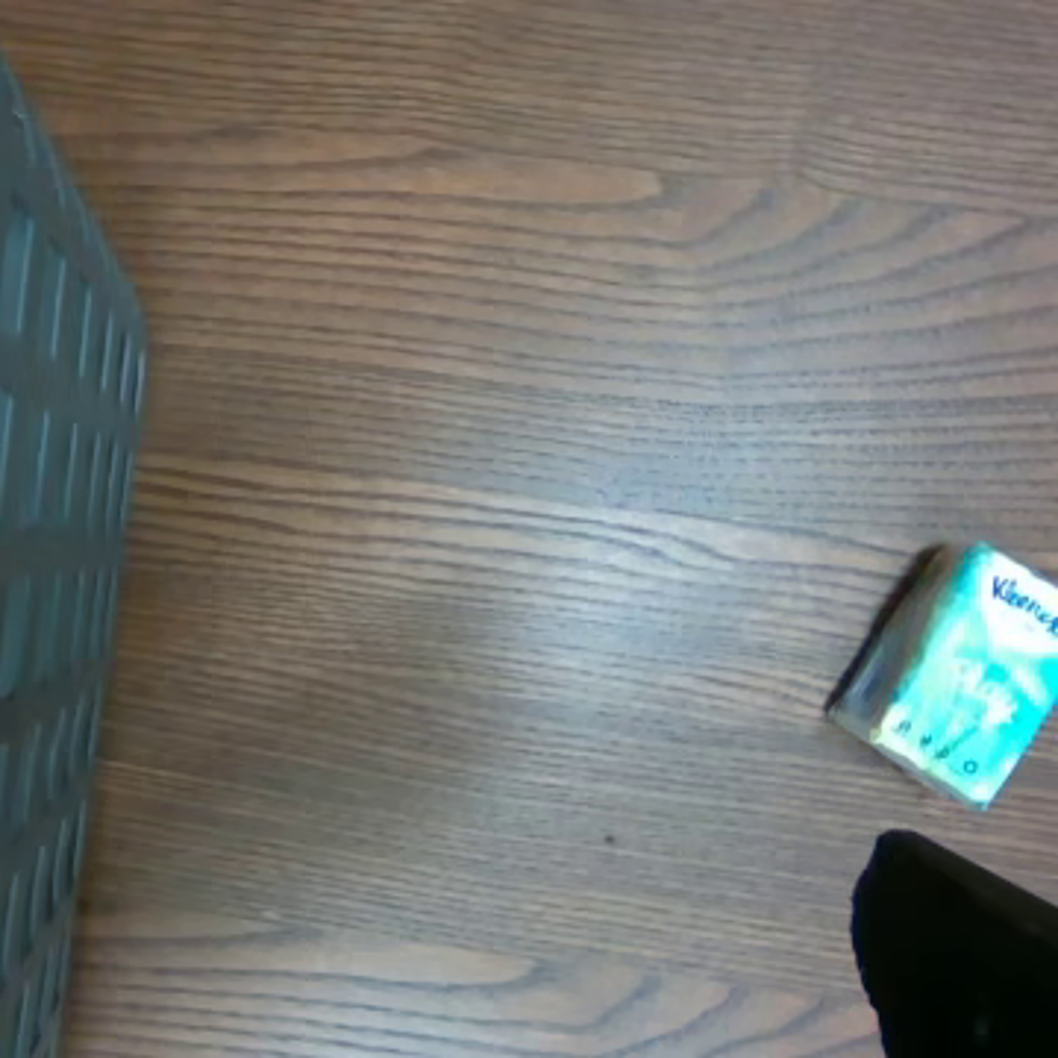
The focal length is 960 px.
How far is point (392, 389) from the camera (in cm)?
34.2
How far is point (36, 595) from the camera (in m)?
0.221
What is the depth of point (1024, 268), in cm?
33.8
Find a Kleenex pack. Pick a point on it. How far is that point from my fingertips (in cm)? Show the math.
Where the fingertips would meet: at (392, 869), depth: about 9.5 cm
Kleenex pack: at (971, 662), depth: about 30.6 cm
Ahead = object depth - fingertip depth = 30.6 - 9.5 = 21.1 cm
Right of the fingertips: about 18.5 cm
Down from the fingertips: about 0.9 cm
Distance = sqrt(ahead^2 + right^2 + down^2) = sqrt(21.1^2 + 18.5^2 + 0.9^2) = 28.1 cm
